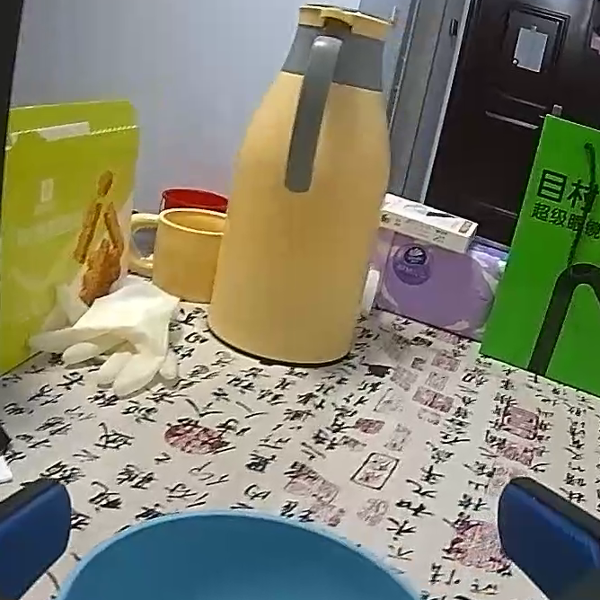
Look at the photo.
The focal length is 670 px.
1. To put the mug dead centre, is aiming the camera a bit more to the left the correct fix?
Yes
2. Which word wrongly describes where the mug is relative to the yellow thermos, left or right?
Right
